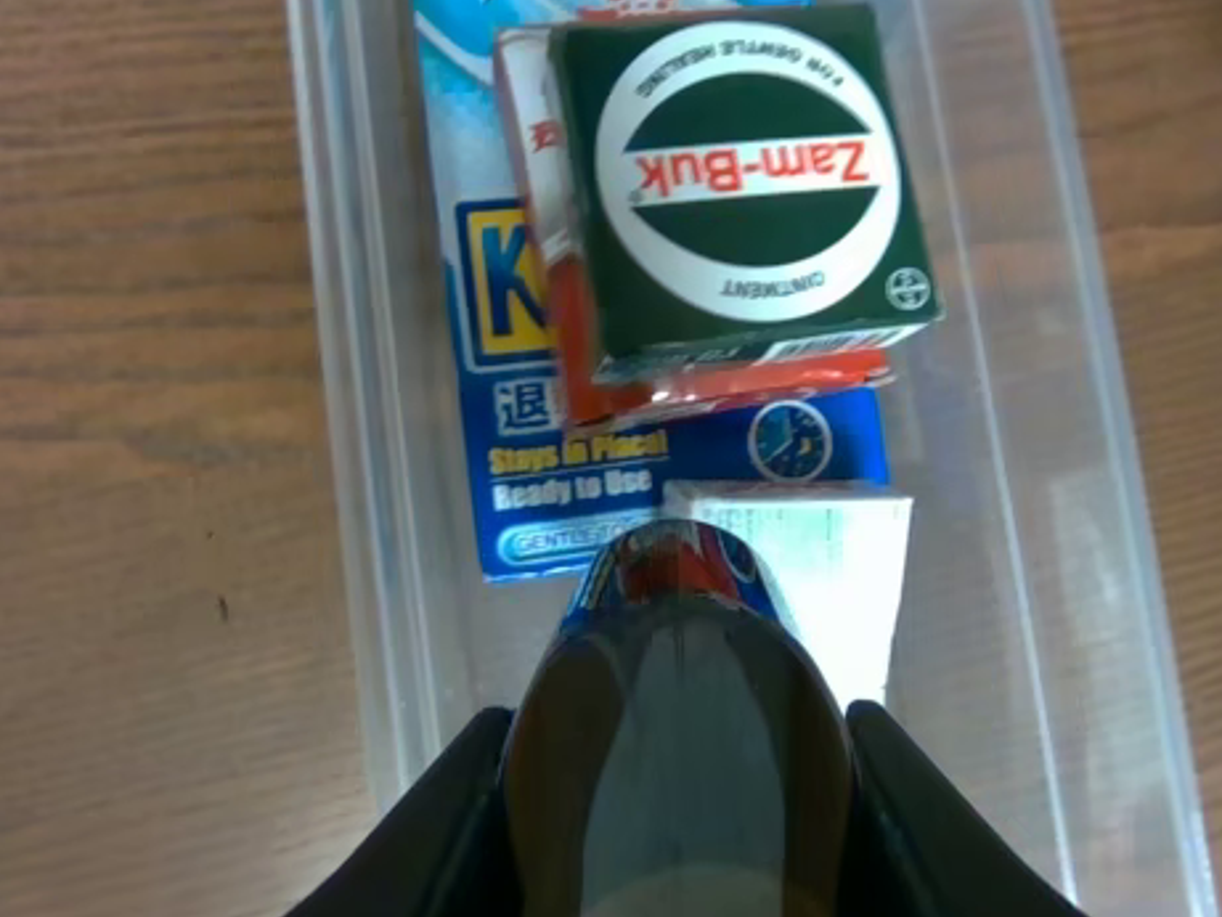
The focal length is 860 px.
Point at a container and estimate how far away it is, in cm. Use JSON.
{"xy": [1032, 682], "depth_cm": 24.7}
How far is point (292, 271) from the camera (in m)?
0.226
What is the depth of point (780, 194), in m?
0.151
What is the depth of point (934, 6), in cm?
26.6
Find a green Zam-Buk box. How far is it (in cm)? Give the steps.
Location: (754, 258)
Endpoints: (578, 210), (902, 157)
Size in the image = sqrt((902 - 578)**2 + (210 - 157)**2) = 328 px
Actual size ~ 5.9 cm
Depth = focal length * actual size / size in the image = 860 * 5.9 / 328 = 15.5 cm
